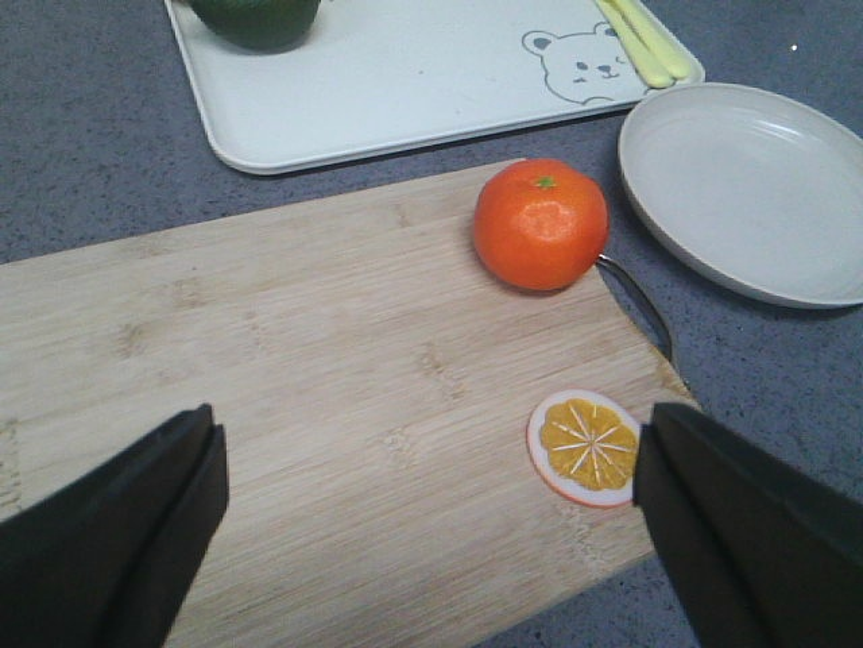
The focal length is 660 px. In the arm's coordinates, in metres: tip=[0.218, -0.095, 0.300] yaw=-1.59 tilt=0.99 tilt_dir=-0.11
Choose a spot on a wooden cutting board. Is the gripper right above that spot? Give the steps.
Wooden cutting board: pixel (372, 374)
Going straight down, the gripper lands at: (345, 641)
Gap right in the picture ≈ 0.003 m
Gap up in the picture ≈ 0.114 m
Picture right, in the arm's axes = (cos(yaw), sin(yaw)) = (cos(-1.59), sin(-1.59)) = (-0.019, -1.000)
Picture up, in the arm's axes = (-sin(yaw), cos(yaw)) = (1.000, -0.019)
Move = gap right · picture right + gap up · picture up = 0.003 · (-0.019, -1.000) + 0.114 · (1.000, -0.019) = (0.114, -0.005) m
New position = tip + move = (0.218, -0.095) + (0.114, -0.005) = (0.332, -0.100) m
Length of the move = √(0.114² + (-0.005)²) = 0.114 m
Lined up (within 0.02 m)? 0.114 ≥ 0.02, so no
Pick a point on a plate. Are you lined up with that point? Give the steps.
Plate: pixel (745, 178)
Going straight down, the gripper lands at: (345, 641)
Gap right in the picture ≈ 0.250 m
Gap up in the picture ≈ 0.302 m
Picture right, in the arm's axes = (cos(yaw), sin(yaw)) = (cos(-1.59), sin(-1.59)) = (-0.019, -1.000)
Picture up, in the arm's axes = (-sin(yaw), cos(yaw)) = (1.000, -0.019)
Move = gap right · picture right + gap up · picture up = 0.250 · (-0.019, -1.000) + 0.302 · (1.000, -0.019) = (0.297, -0.256) m
New position = tip + move = (0.218, -0.095) + (0.297, -0.256) = (0.515, -0.351) m
Length of the move = √(0.297² + (-0.256)²) = 0.392 m
Lined up (within 0.02 m)? 0.392 ≥ 0.02, so no
